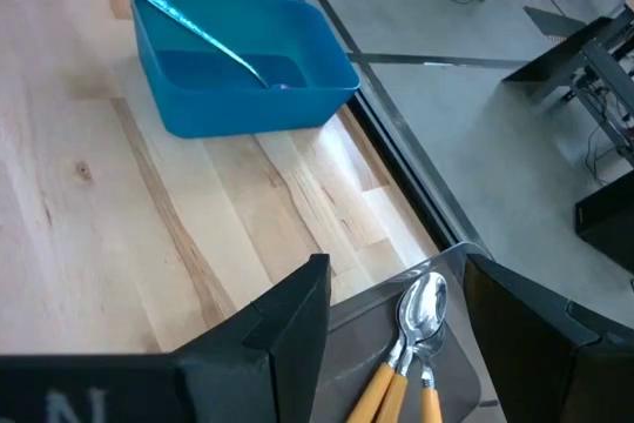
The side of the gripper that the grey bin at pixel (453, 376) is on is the right.
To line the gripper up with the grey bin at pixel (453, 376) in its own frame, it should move 6.4 cm to the right and 20.4 cm down.
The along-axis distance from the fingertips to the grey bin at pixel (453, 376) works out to 16.9 cm.
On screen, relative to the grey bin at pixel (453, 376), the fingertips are higher.
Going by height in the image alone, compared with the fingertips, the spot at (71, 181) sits higher.
